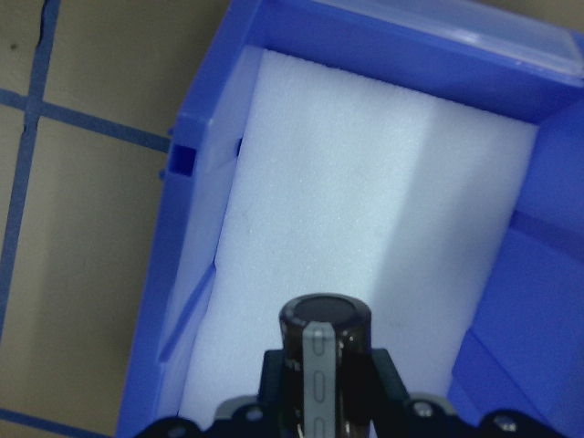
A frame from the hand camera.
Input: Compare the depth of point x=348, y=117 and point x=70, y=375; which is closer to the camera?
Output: Point x=348, y=117 is nearer.
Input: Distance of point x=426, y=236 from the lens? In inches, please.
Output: Approximately 11.9 inches.
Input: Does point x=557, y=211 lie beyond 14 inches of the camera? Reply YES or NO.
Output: NO.
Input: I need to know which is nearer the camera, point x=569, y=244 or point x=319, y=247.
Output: Point x=569, y=244, it seems.
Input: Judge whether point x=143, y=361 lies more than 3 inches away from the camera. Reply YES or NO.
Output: YES.
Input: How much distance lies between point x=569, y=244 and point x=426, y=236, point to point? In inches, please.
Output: Close to 3.5 inches.
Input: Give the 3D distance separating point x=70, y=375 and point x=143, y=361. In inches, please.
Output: ~7.1 inches
